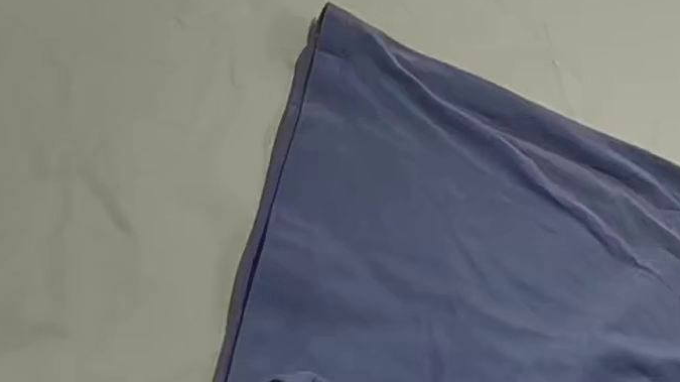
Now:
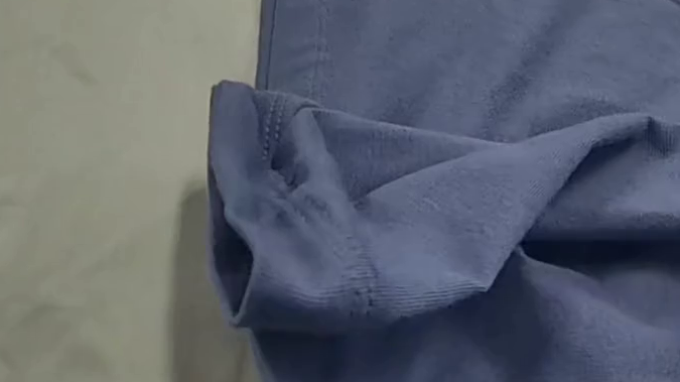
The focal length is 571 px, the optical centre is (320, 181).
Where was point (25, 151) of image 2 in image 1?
[59, 283]
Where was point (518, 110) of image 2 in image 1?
[444, 326]
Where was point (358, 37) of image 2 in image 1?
[343, 241]
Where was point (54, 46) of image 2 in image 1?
[90, 181]
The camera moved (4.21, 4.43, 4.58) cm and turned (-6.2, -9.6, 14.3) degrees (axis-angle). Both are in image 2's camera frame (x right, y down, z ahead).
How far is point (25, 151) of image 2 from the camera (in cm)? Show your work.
In image 1: (59, 283)
Lens distortion: too large to triangulate
Estimated depth ≈ 17.0 cm
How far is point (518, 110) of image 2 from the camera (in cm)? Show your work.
In image 1: (444, 326)
Lens distortion: too large to triangulate
Estimated depth ≈ 19.5 cm
